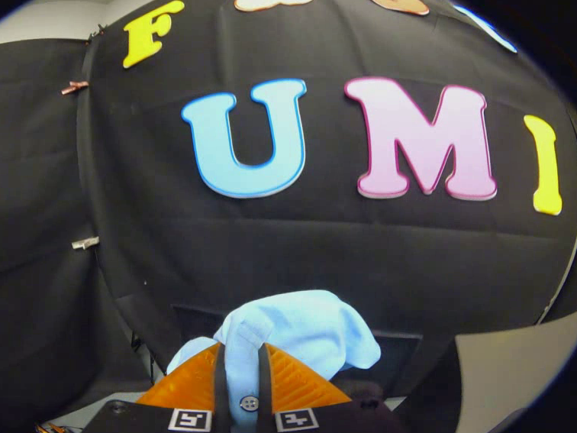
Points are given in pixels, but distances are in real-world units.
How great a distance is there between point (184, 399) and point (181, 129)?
0.690 metres

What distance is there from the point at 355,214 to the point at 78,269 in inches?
37.37

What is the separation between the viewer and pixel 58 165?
23.07 inches

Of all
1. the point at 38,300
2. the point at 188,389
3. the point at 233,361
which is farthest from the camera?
the point at 38,300

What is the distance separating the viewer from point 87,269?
693 millimetres

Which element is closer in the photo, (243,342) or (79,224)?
(243,342)

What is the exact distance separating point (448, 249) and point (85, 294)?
1.198 m

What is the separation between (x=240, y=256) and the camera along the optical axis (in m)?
0.645

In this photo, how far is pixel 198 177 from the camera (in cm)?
62.2

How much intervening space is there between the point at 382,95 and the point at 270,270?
1.855 feet

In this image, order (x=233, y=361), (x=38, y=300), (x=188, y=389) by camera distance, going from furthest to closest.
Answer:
1. (x=38, y=300)
2. (x=233, y=361)
3. (x=188, y=389)

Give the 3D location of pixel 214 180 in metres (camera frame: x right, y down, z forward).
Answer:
(-0.187, -0.108, 0.615)

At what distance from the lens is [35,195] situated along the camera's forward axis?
0.511 meters

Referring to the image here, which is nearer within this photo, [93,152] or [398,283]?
[398,283]

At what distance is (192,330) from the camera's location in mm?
765

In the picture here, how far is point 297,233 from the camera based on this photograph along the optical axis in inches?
23.38

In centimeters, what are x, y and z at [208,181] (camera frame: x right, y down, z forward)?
(-20.2, -10.8, 61.8)

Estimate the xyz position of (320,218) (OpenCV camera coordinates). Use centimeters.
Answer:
(7.4, 0.5, 57.4)

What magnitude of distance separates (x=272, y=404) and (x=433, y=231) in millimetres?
557

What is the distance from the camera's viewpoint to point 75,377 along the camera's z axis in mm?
587

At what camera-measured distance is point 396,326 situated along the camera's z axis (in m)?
0.577

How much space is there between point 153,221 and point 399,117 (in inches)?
29.48

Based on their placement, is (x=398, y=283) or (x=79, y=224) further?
(x=79, y=224)
